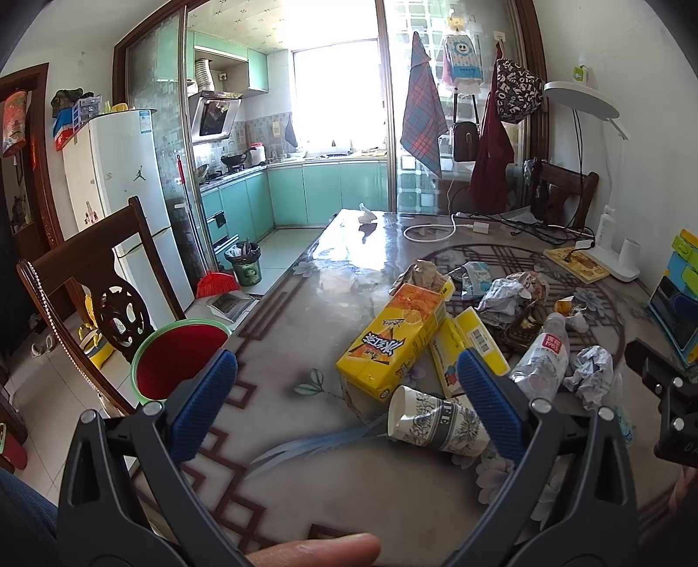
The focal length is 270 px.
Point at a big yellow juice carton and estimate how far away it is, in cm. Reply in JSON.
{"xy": [394, 337], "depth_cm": 26.9}
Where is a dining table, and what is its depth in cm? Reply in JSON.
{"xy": [305, 339], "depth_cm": 34.9}
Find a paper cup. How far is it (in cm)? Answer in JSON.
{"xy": [436, 421], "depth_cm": 18.8}
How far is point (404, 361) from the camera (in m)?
0.252
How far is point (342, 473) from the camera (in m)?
0.189
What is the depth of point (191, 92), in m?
1.784
